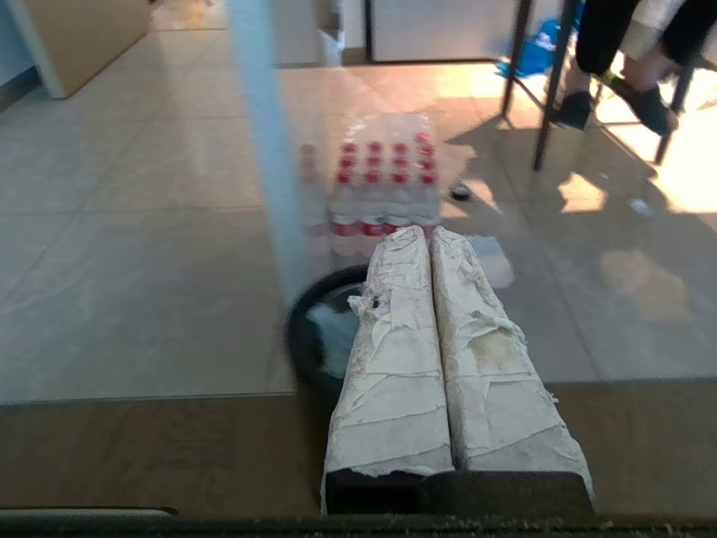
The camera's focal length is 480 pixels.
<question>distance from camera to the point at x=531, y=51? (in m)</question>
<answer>Around 2.022 meters.</answer>
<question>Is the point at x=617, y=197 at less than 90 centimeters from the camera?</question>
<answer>No.</answer>
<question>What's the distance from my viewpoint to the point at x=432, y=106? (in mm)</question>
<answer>Around 1880 millimeters.</answer>
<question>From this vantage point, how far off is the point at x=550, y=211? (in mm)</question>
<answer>Around 1314 millimeters.</answer>
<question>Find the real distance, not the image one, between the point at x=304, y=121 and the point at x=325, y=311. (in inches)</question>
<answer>Around 12.5 inches.</answer>
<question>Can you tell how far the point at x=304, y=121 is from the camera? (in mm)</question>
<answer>Around 761 millimeters.</answer>
